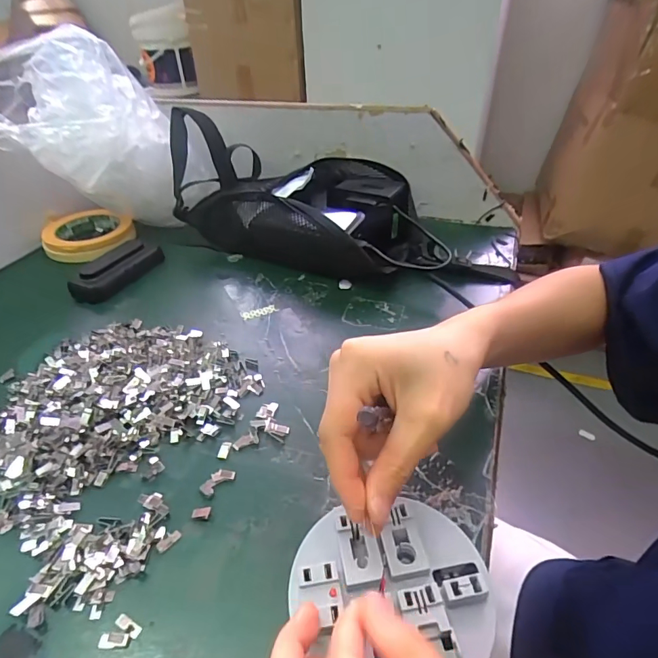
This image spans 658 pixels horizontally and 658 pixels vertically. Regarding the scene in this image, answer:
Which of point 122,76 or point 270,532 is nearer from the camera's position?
point 270,532

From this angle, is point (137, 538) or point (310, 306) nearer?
point (137, 538)

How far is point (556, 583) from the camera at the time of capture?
0.381 metres

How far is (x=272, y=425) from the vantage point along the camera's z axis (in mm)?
327

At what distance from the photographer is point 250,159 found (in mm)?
564

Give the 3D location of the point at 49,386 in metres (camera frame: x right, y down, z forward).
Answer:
(-0.224, 0.046, 0.354)

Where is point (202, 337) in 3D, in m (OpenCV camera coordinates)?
(-0.118, 0.008, 0.409)

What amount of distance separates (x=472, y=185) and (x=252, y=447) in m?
0.417

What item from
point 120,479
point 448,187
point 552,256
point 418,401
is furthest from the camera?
point 552,256

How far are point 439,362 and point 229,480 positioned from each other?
164 mm

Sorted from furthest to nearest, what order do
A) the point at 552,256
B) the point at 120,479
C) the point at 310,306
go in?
1. the point at 552,256
2. the point at 310,306
3. the point at 120,479

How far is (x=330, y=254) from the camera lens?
0.465 meters

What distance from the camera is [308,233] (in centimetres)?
46.3

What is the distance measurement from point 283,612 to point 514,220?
498 mm

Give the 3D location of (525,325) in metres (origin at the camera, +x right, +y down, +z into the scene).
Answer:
(0.135, -0.002, 0.302)

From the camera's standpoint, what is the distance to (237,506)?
0.281m

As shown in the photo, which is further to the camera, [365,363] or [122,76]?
[122,76]

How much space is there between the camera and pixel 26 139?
43.1cm

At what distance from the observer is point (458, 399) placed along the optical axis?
225 millimetres

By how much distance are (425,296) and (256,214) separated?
8.25 inches

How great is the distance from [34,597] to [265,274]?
0.343 metres

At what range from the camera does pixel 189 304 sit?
462mm

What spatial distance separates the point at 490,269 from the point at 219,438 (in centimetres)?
33.2
